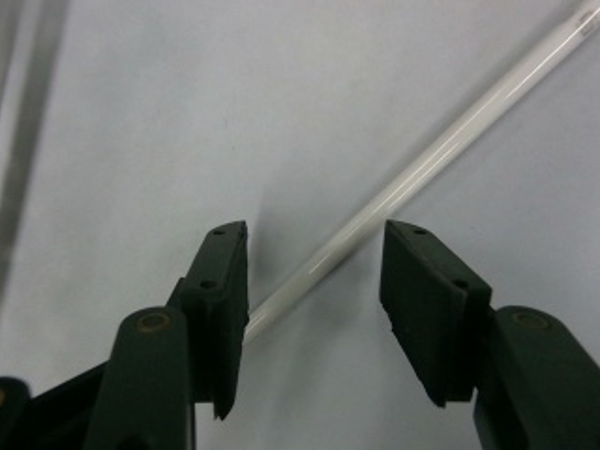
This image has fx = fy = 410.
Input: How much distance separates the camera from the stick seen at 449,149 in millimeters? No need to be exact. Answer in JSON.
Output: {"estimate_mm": 117}
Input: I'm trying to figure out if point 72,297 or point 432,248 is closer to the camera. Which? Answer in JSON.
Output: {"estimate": "point 432,248"}
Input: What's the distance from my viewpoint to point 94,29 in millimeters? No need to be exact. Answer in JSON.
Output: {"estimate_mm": 113}
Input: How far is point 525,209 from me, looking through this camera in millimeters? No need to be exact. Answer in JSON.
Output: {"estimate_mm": 119}
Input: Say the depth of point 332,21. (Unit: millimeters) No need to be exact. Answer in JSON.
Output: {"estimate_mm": 113}
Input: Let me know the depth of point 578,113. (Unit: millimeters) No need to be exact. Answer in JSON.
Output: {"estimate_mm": 116}
